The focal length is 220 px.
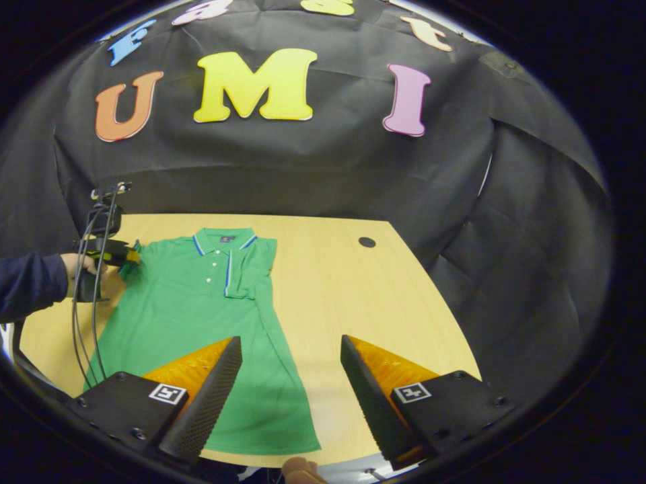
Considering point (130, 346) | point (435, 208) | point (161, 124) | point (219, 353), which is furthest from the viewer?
point (435, 208)

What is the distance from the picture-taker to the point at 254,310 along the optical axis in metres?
0.369

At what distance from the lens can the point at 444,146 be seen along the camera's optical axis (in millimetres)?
631

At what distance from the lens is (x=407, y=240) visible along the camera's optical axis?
88.1cm

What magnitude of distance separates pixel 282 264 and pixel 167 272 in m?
0.279

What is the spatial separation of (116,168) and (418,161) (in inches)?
41.79

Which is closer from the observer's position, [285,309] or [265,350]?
[265,350]

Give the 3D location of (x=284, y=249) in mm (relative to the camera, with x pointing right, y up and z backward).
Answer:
(-100, -23, -558)

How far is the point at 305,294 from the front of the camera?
43.2 cm

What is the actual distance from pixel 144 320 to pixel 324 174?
0.648 m

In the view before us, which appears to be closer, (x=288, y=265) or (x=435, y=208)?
(x=288, y=265)

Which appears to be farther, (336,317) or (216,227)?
(216,227)

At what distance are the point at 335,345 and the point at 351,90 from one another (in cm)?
73.2

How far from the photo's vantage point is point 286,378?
26.4 centimetres

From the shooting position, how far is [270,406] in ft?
0.707

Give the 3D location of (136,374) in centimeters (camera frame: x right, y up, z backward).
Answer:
(-28.1, -24.2, -17.8)

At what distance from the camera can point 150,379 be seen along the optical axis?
54mm

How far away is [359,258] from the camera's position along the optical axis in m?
0.574

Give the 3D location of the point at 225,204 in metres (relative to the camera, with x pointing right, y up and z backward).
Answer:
(-0.317, 0.144, -0.656)

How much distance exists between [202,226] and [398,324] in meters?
0.612

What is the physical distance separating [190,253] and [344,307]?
0.399 m

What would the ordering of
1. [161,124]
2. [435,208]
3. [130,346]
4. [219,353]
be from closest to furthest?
[219,353] → [130,346] → [161,124] → [435,208]

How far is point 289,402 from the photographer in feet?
0.748
